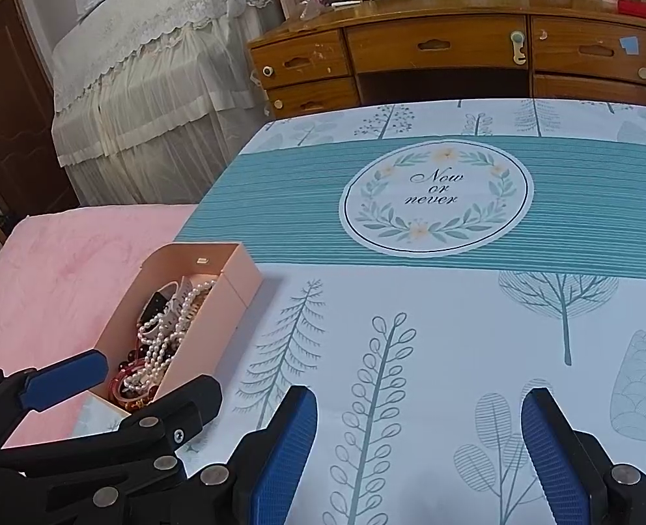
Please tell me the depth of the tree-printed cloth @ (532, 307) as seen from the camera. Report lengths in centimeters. 27.6 cm.
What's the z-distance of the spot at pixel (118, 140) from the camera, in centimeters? 164.0 cm.
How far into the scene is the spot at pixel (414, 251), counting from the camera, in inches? 14.2 in.
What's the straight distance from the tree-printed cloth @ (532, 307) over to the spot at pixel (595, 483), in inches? 9.6 in.
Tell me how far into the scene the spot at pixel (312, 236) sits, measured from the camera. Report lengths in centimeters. 42.6 cm.
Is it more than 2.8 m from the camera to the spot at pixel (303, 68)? No.
